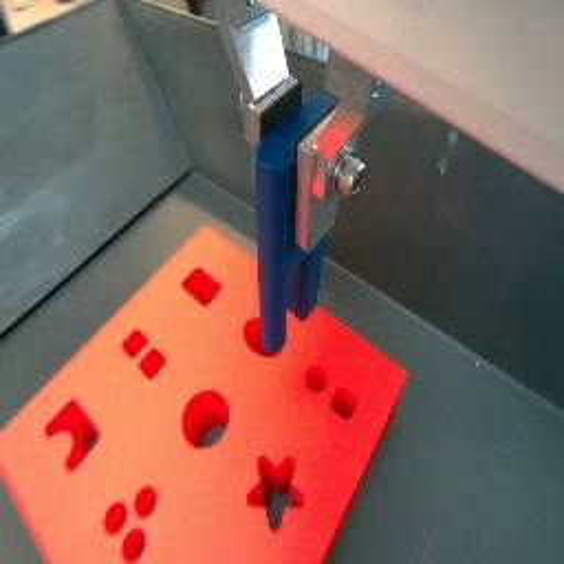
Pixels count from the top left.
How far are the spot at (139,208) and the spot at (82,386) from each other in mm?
Around 225mm.
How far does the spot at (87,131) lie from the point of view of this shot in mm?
Around 430mm.
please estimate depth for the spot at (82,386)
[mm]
Around 276mm.
